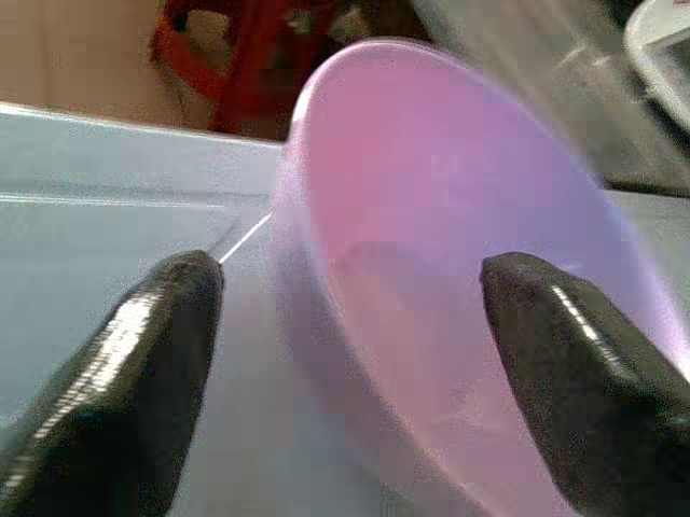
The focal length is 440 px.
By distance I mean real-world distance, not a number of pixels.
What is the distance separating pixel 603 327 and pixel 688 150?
2.197ft

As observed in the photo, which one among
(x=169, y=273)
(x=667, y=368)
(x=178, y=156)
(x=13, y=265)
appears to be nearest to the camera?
(x=667, y=368)

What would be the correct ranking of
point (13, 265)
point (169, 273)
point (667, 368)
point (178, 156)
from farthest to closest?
point (178, 156) → point (13, 265) → point (169, 273) → point (667, 368)

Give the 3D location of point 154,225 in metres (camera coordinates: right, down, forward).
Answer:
(-0.062, -0.008, 0.142)

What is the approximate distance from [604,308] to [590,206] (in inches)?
4.54

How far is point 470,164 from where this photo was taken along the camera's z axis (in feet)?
0.553

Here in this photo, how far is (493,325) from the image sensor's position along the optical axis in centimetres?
9.5

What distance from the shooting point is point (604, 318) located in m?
0.067

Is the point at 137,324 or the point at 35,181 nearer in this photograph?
the point at 137,324

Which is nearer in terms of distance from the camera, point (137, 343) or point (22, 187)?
point (137, 343)

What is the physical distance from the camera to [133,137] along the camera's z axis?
15.3 centimetres

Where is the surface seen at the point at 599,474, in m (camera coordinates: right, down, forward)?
(0.037, 0.032, 0.063)

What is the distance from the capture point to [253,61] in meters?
0.988

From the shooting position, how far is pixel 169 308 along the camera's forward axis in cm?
6.9

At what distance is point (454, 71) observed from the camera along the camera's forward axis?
14.6 cm

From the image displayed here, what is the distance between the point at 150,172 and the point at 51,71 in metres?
1.096

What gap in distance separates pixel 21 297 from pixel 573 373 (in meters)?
0.128

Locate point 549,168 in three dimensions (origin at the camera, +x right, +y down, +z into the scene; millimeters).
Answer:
(79, -32, 168)

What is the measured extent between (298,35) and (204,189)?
3.217ft

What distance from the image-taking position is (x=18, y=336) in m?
0.108

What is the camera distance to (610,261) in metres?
0.166

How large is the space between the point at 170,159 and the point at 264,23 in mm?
886

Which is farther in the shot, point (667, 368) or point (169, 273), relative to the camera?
point (169, 273)
